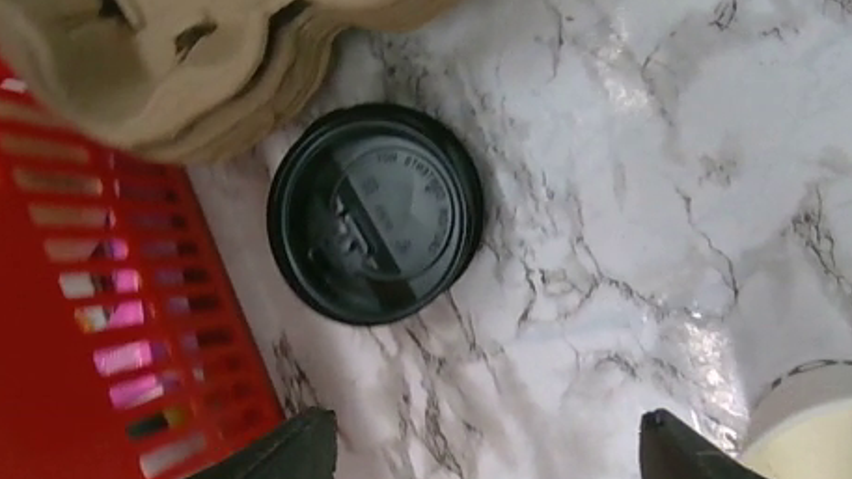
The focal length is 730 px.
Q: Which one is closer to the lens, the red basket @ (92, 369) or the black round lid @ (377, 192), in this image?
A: the red basket
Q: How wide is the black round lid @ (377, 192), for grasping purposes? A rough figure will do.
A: around 10 cm
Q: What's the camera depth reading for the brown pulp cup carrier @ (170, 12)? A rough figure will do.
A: around 30 cm
